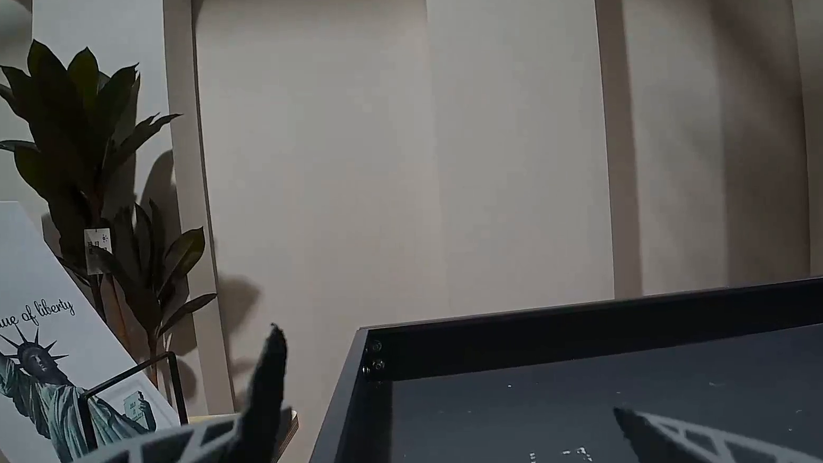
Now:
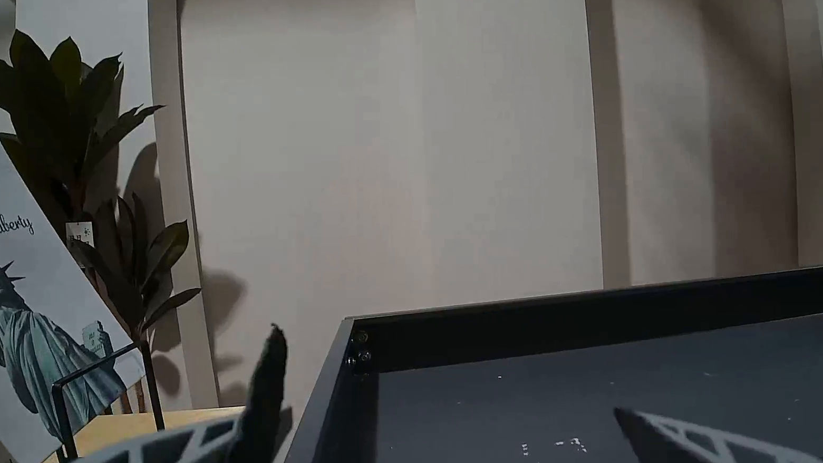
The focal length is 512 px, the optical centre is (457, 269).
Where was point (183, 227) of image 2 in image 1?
[199, 234]
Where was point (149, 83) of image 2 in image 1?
[165, 91]
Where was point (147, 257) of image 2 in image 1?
[163, 263]
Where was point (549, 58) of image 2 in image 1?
[560, 65]
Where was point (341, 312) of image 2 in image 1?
[356, 322]
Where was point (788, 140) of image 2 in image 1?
[800, 144]
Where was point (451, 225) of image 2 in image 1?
[462, 231]
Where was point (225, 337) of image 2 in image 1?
[240, 341]
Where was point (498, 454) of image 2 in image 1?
out of view
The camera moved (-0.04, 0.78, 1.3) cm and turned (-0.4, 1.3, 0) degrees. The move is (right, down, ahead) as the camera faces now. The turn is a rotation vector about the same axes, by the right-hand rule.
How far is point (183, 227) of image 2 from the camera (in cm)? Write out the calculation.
Match in image 1: (199, 234)
Lens distortion: too large to triangulate
Estimated depth ≈ 138.4 cm
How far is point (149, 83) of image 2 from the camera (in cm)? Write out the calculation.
Match in image 1: (165, 91)
Lens distortion: too large to triangulate
Estimated depth ≈ 142.0 cm
